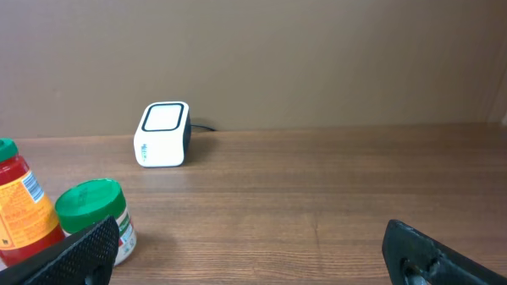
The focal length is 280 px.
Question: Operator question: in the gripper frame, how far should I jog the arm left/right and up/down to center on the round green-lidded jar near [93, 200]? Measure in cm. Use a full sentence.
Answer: The in-plane displacement from the gripper axis to the round green-lidded jar near [93, 200] amounts to 16.8 cm to the left and 11.5 cm down.

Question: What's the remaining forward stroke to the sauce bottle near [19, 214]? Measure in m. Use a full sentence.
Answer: In the gripper's forward direction, the gap from the tips to the sauce bottle near [19, 214] measures 0.139 m.

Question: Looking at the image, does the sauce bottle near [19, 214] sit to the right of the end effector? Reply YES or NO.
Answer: NO

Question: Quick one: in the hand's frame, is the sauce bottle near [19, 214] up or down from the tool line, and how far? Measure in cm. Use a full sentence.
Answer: The gripper's vertical error to the sauce bottle near [19, 214], expressed in its own frame, is 11.7 cm down.

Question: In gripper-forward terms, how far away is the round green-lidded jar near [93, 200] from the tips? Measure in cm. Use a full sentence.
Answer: The fingertips would draw level with the round green-lidded jar near [93, 200] after a forward move of 15.9 cm.

